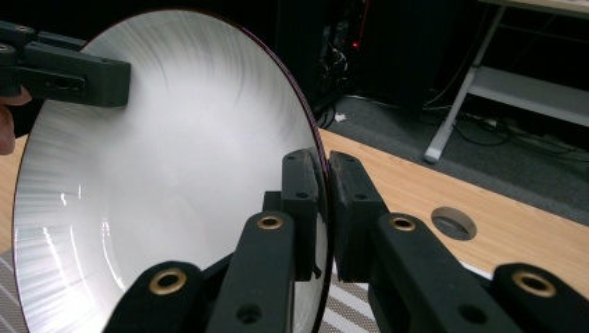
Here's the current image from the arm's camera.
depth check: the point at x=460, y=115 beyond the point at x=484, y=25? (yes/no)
yes

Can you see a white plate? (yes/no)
yes

